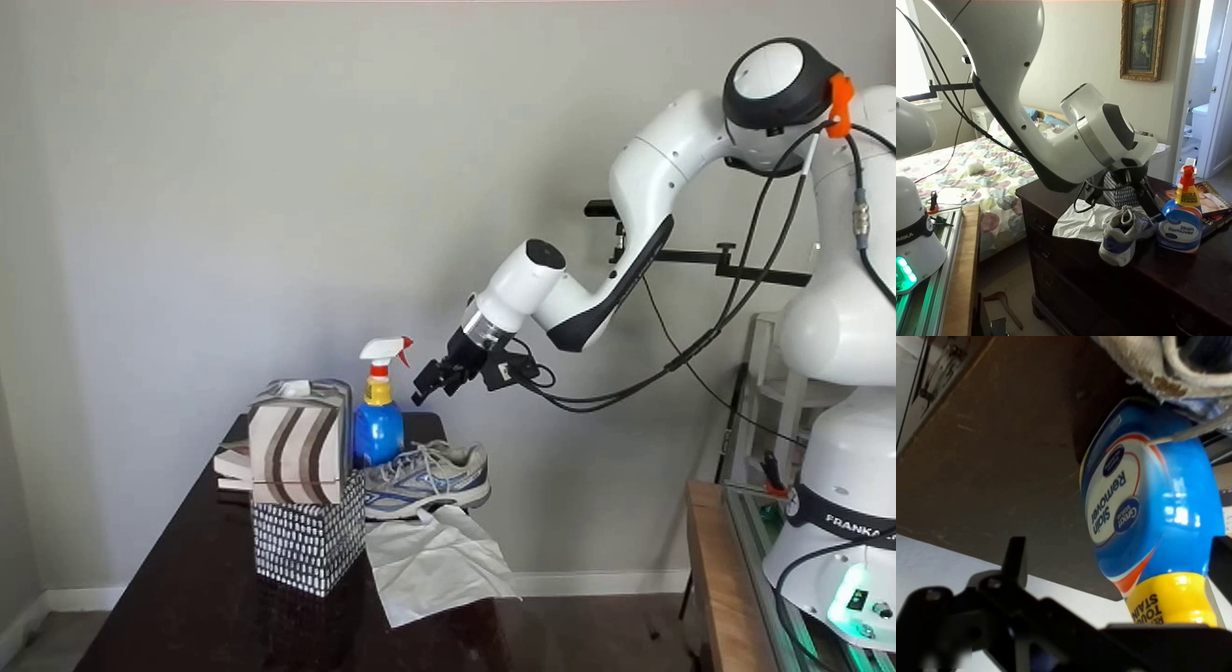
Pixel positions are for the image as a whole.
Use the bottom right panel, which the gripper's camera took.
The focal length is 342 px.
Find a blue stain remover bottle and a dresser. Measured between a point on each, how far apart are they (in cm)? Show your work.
Blue stain remover bottle: at (1160, 509), depth ≈ 21.5 cm
Dresser: at (978, 481), depth ≈ 35.4 cm
Offset across the image ≈ 14.9 cm
Depth offset = 35.4 - 21.5 = 13.9 cm
Total distance = √(offset across the image² + depth offset²) = √(14.9² + 13.9²) = 20.4 cm
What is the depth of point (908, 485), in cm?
34.7
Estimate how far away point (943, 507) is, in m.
0.39
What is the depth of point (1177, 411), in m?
0.23
